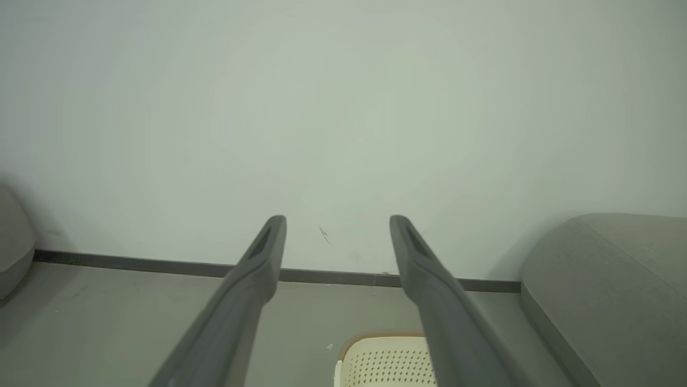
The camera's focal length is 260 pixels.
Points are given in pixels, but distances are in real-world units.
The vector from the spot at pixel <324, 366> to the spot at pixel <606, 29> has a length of 84.6 cm.
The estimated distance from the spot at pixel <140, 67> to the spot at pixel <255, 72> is 21.2 cm.
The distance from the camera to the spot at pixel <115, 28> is 43.1 cm.
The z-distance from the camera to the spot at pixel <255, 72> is 47.5 cm.
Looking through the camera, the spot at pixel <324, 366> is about 53.8 cm away.
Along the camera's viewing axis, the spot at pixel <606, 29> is 44.4 cm out.
